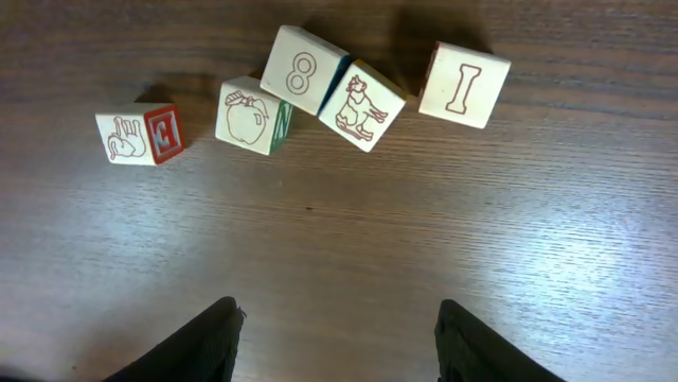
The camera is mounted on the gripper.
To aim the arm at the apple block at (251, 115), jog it 42 millimeters left and 34 millimeters up.
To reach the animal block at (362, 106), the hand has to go right.
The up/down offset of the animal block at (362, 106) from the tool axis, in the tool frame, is 40 millimeters up.
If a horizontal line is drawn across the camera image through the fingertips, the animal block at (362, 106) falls above it.
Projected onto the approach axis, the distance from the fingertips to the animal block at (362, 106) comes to 89 millimeters.
